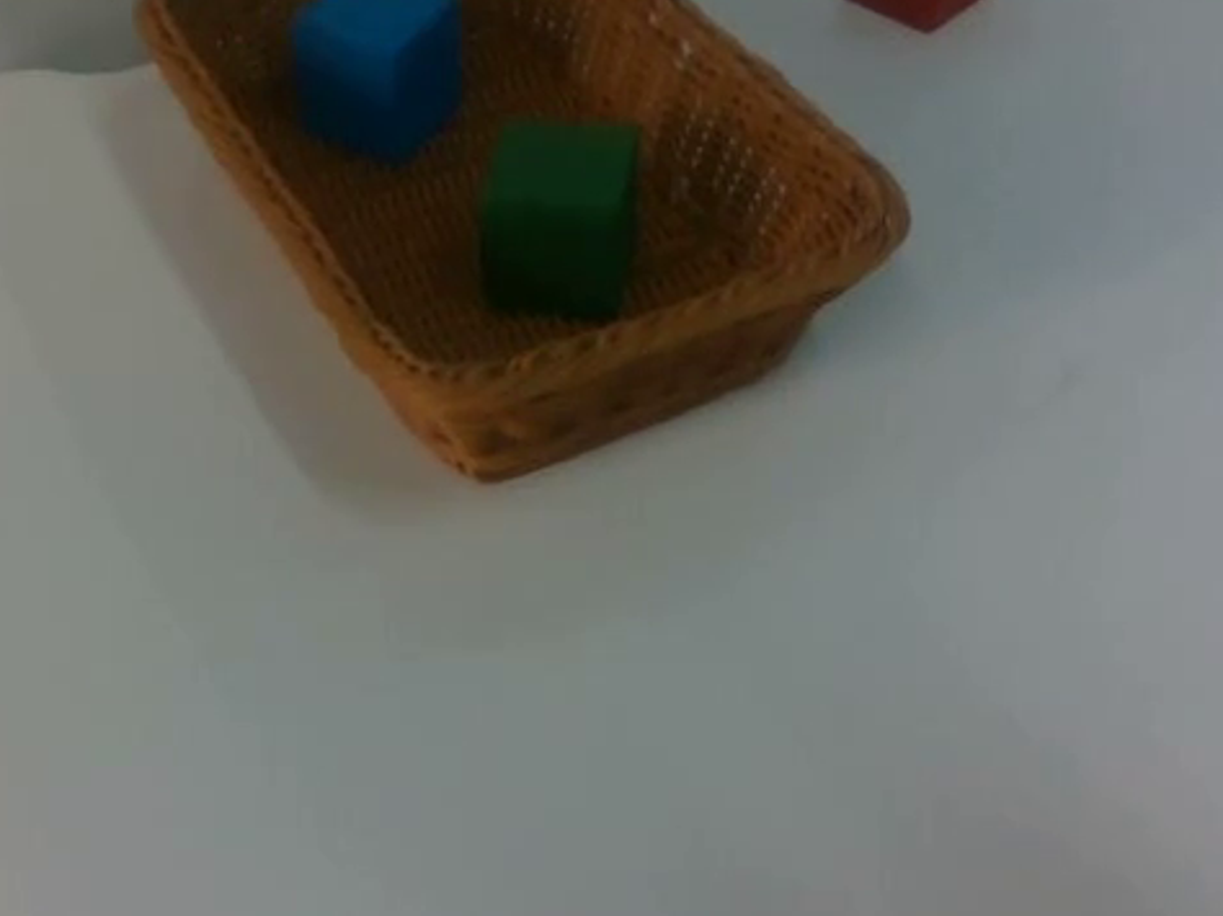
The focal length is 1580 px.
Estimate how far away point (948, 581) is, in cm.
51.3
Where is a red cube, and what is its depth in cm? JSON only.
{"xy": [922, 6], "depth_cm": 70.6}
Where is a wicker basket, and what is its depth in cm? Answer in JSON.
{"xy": [767, 212], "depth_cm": 58.3}
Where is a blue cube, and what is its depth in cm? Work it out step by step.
Location: (377, 39)
Endpoints: (296, 68), (461, 62)
Size in pixels = √((461 - 296)² + (68 - 62)²) = 165 px
Real size ≈ 6.8 cm
Depth = focal length × real size / size in pixels = 1580 × 6.8 / 165 = 65.1 cm
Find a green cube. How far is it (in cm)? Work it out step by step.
Location: (561, 218)
Endpoints: (555, 312), (561, 124)
Size in pixels = √((561 - 555)² + (312 - 124)²) = 188 px
Real size ≈ 6.6 cm
Depth = focal length × real size / size in pixels = 1580 × 6.6 / 188 = 55.5 cm
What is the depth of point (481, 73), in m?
0.688
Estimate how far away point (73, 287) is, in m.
0.623
